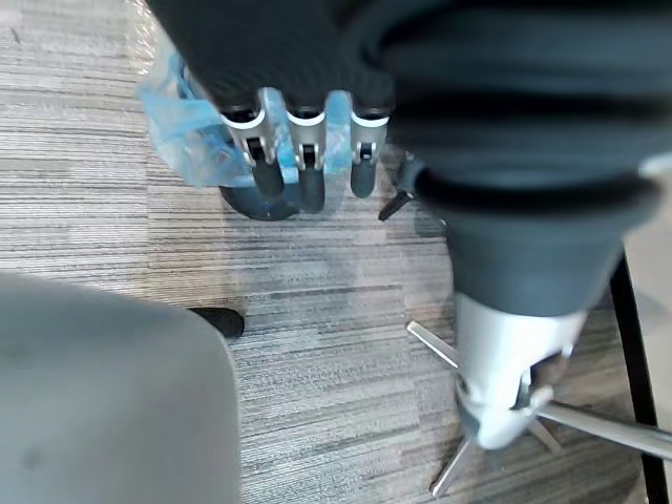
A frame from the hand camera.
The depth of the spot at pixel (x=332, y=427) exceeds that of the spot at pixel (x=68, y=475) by 49.5 cm.
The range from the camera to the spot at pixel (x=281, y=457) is 53.6 cm.
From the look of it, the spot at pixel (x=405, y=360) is 63.5 cm from the camera.
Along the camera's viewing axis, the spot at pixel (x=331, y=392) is 57.8 cm out.
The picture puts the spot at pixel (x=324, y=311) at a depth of 59.6 cm.
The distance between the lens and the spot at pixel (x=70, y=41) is 52.8 cm.
